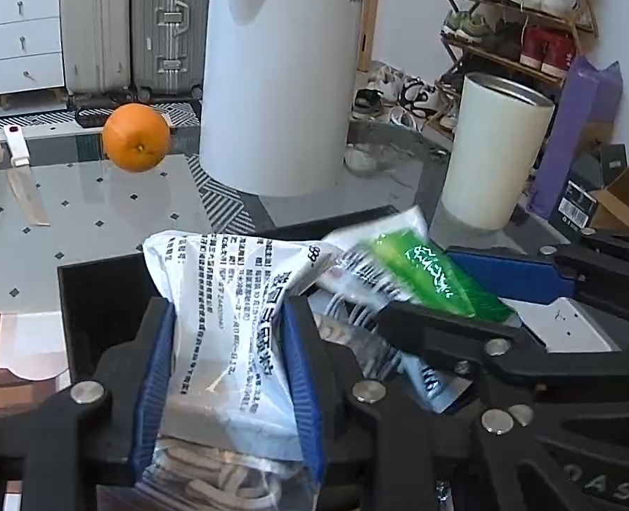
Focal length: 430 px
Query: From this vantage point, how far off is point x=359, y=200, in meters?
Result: roughly 0.398 m
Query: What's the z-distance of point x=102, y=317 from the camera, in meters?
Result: roughly 0.172 m
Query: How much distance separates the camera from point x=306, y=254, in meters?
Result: roughly 0.132 m
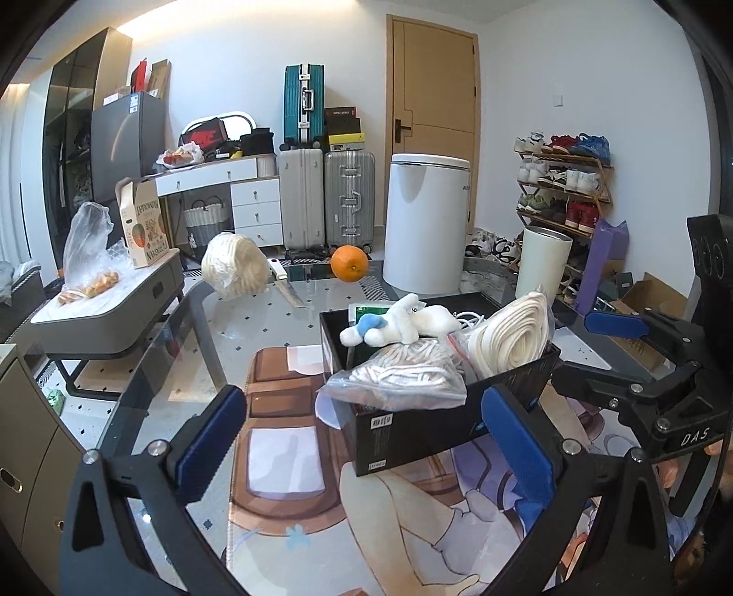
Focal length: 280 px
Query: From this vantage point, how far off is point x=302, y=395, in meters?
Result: roughly 0.252 m
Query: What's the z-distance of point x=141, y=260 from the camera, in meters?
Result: roughly 0.819 m
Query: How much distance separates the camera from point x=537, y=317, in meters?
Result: roughly 0.195 m
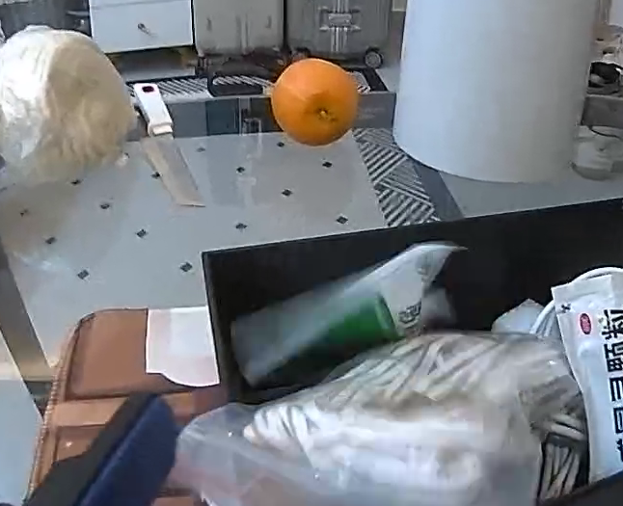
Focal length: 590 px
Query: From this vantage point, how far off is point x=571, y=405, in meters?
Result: roughly 0.164 m
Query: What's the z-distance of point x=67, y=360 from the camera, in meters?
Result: roughly 0.257 m
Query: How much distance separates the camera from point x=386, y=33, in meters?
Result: roughly 1.867 m
